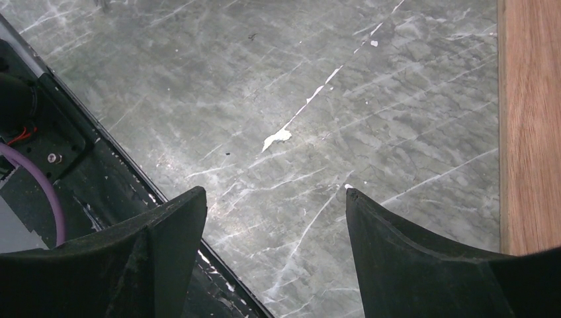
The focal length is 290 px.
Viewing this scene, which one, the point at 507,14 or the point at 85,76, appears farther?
the point at 85,76

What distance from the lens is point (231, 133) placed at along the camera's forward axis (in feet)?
0.955

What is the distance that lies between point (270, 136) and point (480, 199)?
0.644 ft

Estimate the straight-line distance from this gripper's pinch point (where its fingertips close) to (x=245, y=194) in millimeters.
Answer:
137

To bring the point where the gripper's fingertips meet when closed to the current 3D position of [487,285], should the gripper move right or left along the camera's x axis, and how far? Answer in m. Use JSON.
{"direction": "right", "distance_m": 0.040}

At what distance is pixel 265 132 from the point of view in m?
0.286

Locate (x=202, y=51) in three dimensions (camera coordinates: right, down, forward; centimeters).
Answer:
(-8.9, -11.5, 30.9)

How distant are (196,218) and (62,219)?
0.829 ft

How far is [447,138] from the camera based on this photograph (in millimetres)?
258

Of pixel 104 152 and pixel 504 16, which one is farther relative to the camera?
pixel 104 152

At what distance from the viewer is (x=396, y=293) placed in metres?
0.080

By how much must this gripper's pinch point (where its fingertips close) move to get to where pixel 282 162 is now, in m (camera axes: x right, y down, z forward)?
(0.002, -0.014, 0.130)

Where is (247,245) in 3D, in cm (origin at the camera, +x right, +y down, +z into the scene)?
(-3.7, 8.4, 27.4)

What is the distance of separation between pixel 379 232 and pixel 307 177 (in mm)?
180

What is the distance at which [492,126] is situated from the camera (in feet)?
0.833

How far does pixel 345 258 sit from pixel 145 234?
20.9 cm

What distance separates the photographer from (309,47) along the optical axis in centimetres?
29.0

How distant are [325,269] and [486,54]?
0.247 m

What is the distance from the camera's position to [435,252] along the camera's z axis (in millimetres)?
68

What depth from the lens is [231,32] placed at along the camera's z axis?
0.306 metres

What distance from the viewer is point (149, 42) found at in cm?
32.1

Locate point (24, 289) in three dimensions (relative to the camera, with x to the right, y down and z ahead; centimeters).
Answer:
(-4.6, 2.3, 5.0)

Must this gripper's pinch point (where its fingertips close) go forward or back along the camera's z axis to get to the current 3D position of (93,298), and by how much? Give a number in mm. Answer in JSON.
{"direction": "back", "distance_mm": 86}

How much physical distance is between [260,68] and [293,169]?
0.109m

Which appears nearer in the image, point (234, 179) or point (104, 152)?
point (234, 179)
